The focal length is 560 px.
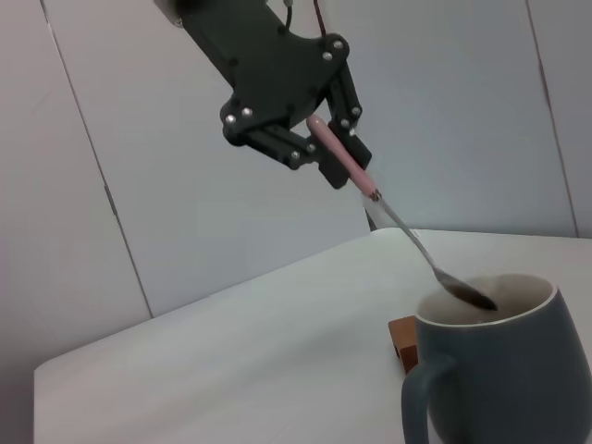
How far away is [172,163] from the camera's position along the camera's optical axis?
0.878 meters

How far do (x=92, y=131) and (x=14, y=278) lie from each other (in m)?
0.238

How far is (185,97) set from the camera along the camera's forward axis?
0.882 metres

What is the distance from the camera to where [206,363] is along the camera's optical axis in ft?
1.986

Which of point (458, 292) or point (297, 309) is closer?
point (458, 292)

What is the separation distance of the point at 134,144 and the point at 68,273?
214mm

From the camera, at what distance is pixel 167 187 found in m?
0.878

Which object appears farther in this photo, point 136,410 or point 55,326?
point 55,326

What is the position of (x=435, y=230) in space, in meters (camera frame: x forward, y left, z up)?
(0.900, -0.213, -0.012)

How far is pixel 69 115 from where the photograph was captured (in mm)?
819

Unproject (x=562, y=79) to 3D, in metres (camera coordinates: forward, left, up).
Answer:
(0.619, -0.285, 0.158)

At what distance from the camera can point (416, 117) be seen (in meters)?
0.857

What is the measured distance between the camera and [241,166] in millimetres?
924

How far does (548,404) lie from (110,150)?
723 millimetres

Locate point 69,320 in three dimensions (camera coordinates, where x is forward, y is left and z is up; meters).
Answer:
(0.833, 0.343, -0.143)

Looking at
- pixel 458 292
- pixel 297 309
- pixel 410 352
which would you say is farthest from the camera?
pixel 297 309

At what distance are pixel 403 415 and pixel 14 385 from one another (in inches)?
28.11

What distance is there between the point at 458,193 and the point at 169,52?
19.26 inches

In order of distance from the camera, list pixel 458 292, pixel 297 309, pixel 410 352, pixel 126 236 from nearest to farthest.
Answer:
pixel 458 292, pixel 410 352, pixel 297 309, pixel 126 236

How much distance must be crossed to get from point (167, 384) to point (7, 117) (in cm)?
46.6

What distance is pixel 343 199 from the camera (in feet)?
3.293

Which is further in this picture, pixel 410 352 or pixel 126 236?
pixel 126 236

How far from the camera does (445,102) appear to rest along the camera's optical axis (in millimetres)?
791
